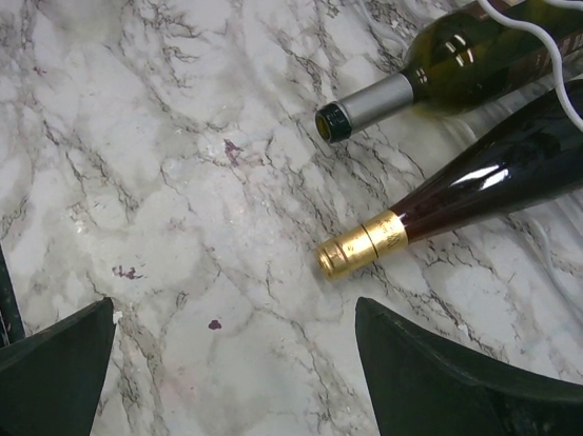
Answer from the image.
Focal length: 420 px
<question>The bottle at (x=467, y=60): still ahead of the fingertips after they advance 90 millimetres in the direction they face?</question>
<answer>Yes.</answer>
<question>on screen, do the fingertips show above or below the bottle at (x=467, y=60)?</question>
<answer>Below.</answer>
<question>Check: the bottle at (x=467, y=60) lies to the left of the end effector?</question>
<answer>No.</answer>
